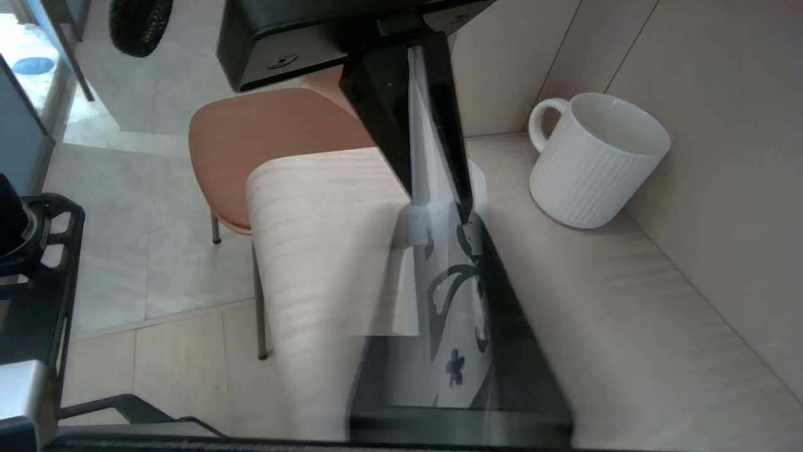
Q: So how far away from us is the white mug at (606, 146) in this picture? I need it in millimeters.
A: Approximately 317mm
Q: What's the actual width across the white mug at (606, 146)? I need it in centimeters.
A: Approximately 12.4cm
